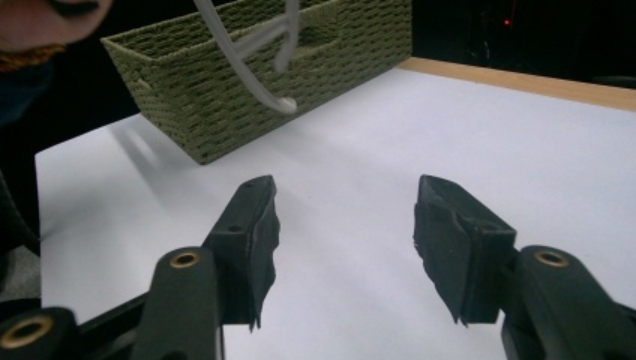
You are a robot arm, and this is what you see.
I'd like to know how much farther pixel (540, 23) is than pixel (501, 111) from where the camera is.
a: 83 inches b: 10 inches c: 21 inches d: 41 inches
d

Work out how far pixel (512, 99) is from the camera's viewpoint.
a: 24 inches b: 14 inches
b

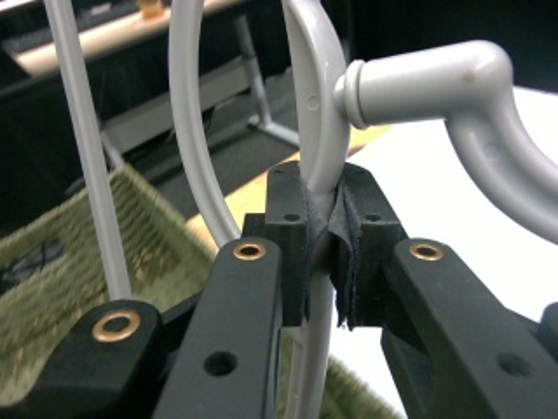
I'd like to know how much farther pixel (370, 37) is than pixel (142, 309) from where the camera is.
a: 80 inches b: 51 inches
b

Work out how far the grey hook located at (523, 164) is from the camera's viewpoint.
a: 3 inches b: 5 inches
a

